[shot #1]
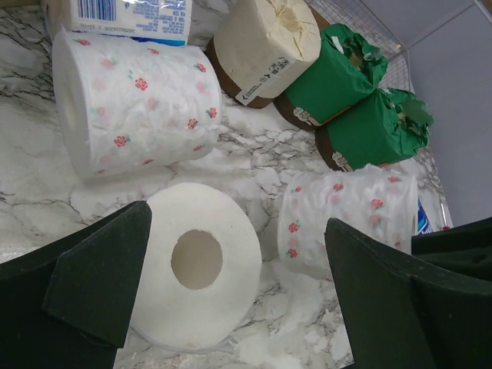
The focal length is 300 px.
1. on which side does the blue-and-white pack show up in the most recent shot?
left
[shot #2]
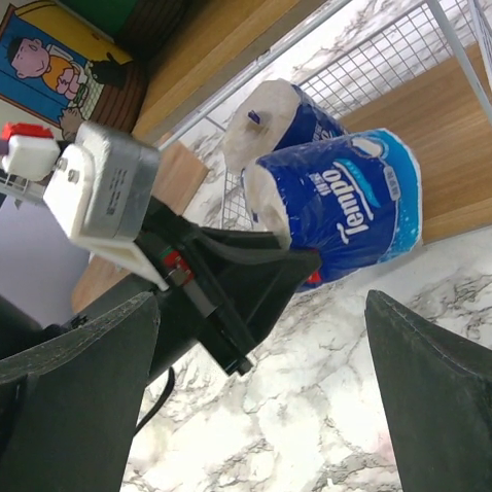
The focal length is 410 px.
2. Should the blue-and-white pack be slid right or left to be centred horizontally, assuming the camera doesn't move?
left
